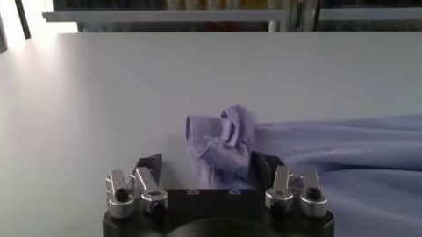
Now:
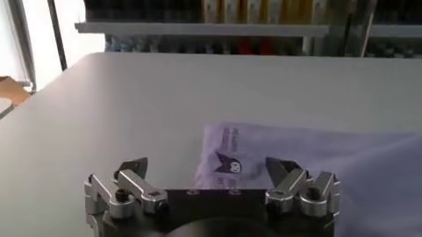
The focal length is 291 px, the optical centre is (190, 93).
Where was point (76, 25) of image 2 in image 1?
[44, 14]
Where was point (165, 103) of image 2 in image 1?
[95, 70]
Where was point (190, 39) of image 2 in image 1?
[159, 27]
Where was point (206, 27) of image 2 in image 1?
[170, 14]
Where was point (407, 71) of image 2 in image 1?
[321, 41]
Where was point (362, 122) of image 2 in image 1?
[260, 80]
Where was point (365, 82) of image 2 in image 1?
[279, 51]
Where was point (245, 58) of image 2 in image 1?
[182, 34]
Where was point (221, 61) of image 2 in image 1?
[159, 37]
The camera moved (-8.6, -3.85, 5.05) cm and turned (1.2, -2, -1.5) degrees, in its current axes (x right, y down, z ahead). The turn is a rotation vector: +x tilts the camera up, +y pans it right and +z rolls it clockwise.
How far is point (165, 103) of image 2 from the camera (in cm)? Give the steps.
Match in image 1: (95, 70)
Lens distortion: small
With the camera's turn undone = (95, 70) rotated by (-1.2, 2, 1.5) degrees = (107, 74)
Parallax in x = 107 - 165 = -58 px
Pixels from centre = 107 - 190 = -83 px
Depth = (focal length × move right - pixels from centre × move ahead) / parallax = (291 × (-8.6) - (-83) × 5.05) / (-58) = (-2502.6 - (-419.15)) / (-58) = -2083.45 / (-58) = 35.9 cm
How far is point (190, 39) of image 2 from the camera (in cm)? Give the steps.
Match in image 1: (159, 27)
Lens distortion: small
With the camera's turn undone = (159, 27) rotated by (-1.2, 2, 1.5) degrees = (171, 33)
Parallax in x = 171 - 190 = -19 px
Pixels from centre = 171 - 190 = -19 px
Depth = (focal length × move right - pixels from centre × move ahead) / parallax = (291 × (-8.6) - (-19) × 5.05) / (-19) = (-2502.6 - (-95.95)) / (-19) = -2406.65 / (-19) = 126.7 cm
